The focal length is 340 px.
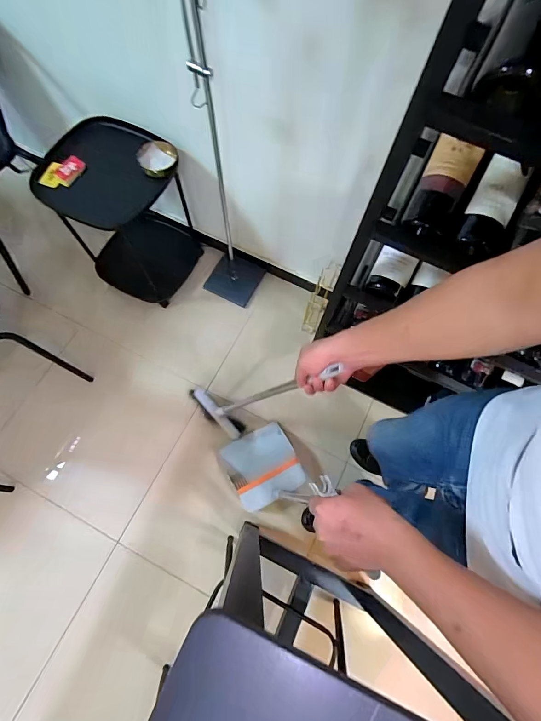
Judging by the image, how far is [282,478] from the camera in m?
1.19

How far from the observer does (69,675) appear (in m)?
1.11

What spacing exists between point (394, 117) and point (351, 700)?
143.1 cm

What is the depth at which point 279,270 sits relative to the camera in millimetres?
1511

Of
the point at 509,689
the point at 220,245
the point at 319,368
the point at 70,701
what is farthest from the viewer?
the point at 220,245

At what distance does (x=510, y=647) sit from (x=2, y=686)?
156.0 centimetres

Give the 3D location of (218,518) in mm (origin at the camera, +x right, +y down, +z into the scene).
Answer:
(-189, 573, 1247)

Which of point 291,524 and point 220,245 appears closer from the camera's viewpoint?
point 291,524

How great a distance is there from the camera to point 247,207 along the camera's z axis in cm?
122.6

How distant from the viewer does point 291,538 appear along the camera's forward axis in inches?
47.88

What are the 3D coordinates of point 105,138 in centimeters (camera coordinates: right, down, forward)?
(-57.7, -77.6, 120.3)

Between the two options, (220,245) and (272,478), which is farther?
(220,245)

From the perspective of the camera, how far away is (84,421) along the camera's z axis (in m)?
1.37

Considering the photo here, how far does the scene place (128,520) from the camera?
4.142 ft

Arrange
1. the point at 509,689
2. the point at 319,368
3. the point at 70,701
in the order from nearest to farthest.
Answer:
the point at 509,689
the point at 319,368
the point at 70,701

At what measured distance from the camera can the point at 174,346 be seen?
1467mm

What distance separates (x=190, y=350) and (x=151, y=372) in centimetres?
18.4

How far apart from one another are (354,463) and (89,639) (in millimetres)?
1075

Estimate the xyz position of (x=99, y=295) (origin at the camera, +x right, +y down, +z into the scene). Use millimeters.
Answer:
(-705, -268, 1418)

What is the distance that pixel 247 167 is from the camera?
42.64 inches

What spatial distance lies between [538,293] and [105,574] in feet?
4.72

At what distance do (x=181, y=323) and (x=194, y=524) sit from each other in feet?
2.62

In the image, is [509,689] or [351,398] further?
[351,398]
